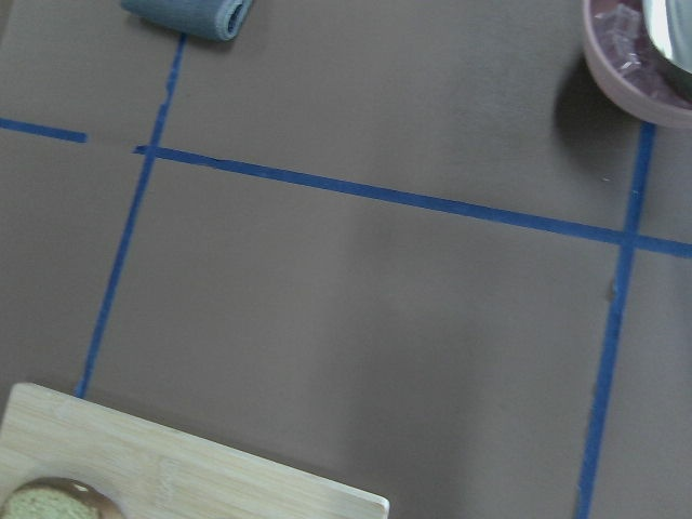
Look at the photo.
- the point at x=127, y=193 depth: 461 millimetres.
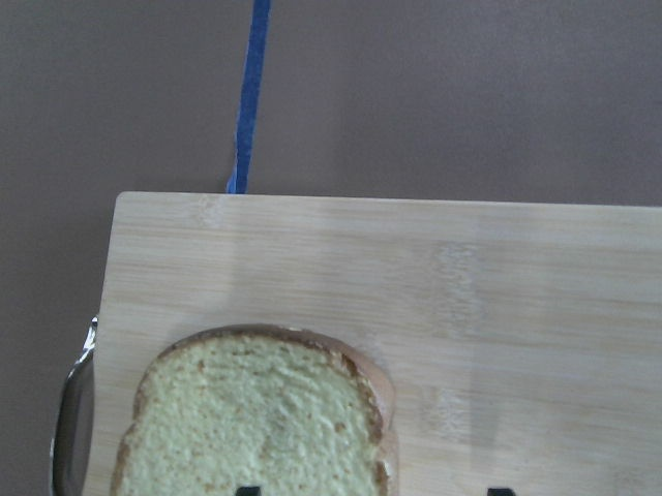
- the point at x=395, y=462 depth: 184 millimetres.
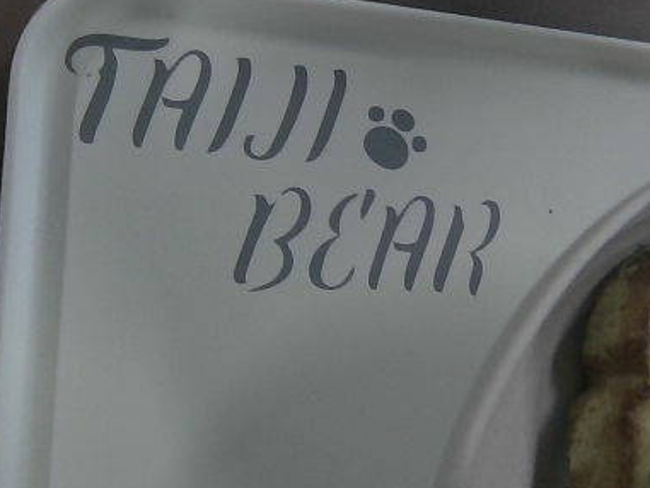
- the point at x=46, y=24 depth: 200 millimetres.
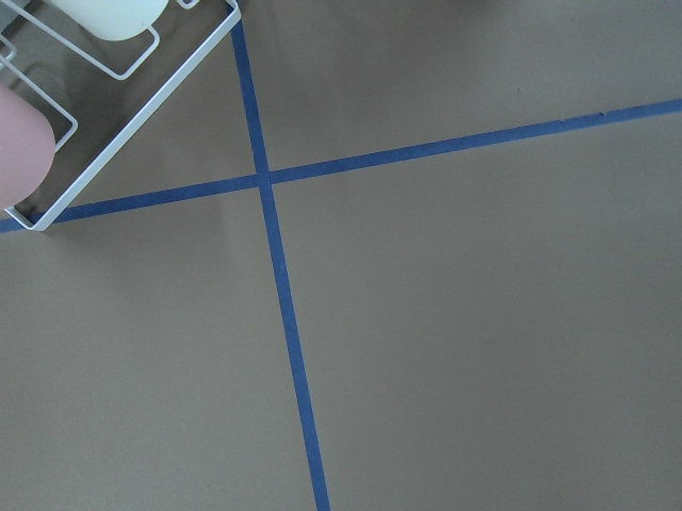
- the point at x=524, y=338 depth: 379 millimetres.
